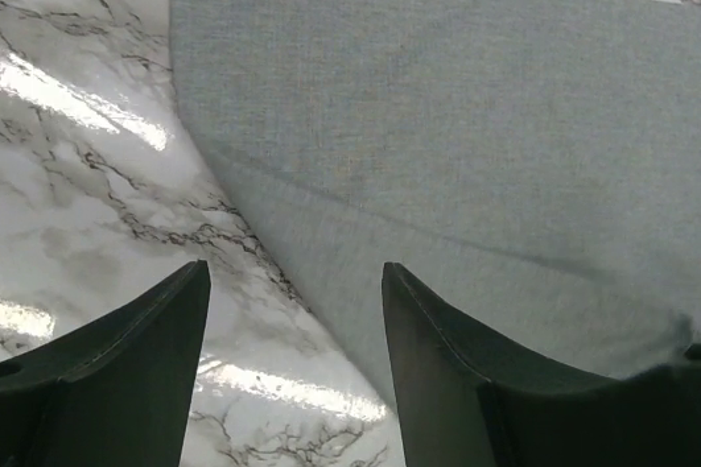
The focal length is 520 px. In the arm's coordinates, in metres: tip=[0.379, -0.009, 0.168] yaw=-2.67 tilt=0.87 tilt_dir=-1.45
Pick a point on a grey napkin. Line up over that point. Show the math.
Grey napkin: at (526, 144)
Going straight down, the gripper lands at: (202, 225)
Error right in the image ≈ 0.227 m
Error up in the image ≈ 0.048 m
Image right, in the arm's axes = (cos(yaw), sin(yaw)) = (cos(-2.67), sin(-2.67)) = (-0.891, -0.454)
Image up, in the arm's axes = (-sin(yaw), cos(yaw)) = (0.454, -0.891)
Move = error right × image right + error up × image up = 0.227 × (-0.891, -0.454) + 0.048 × (0.454, -0.891) = (-0.180, -0.146) m
New position = tip + move = (0.379, -0.009) + (-0.180, -0.146) = (0.199, -0.155) m
Distance to move = √((-0.180)² + (-0.146)²) = 0.232 m
Lined up to begin with (within 0.02 m)? 0.232 ≥ 0.02, so no
